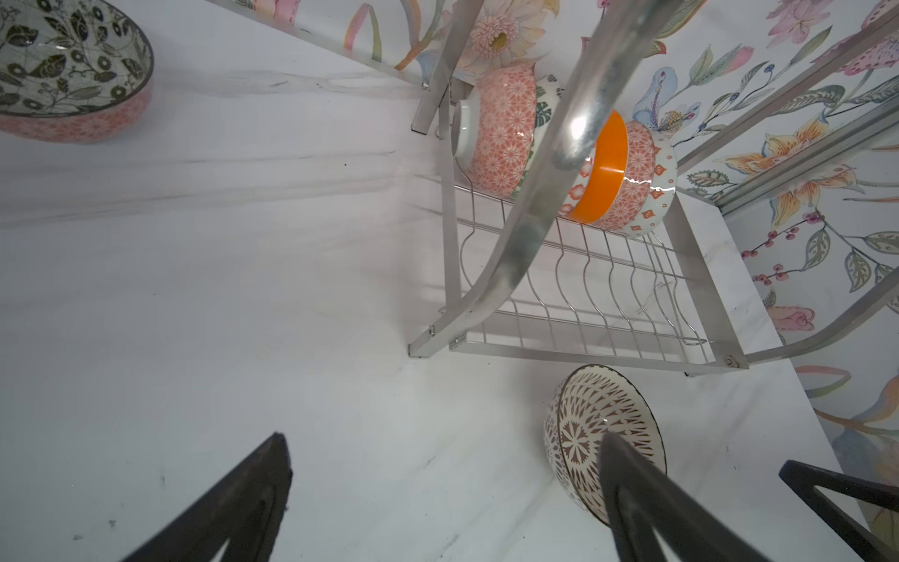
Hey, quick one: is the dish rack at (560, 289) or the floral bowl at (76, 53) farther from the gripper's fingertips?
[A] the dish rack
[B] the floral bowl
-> [B] the floral bowl
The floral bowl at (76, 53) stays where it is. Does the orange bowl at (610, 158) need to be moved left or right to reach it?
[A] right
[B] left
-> [B] left
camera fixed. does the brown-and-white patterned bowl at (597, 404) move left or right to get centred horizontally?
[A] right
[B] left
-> [B] left
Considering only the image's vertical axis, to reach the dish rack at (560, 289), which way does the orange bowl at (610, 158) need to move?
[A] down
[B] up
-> [A] down
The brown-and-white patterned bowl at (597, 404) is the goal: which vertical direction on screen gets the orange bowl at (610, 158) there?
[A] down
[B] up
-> [A] down
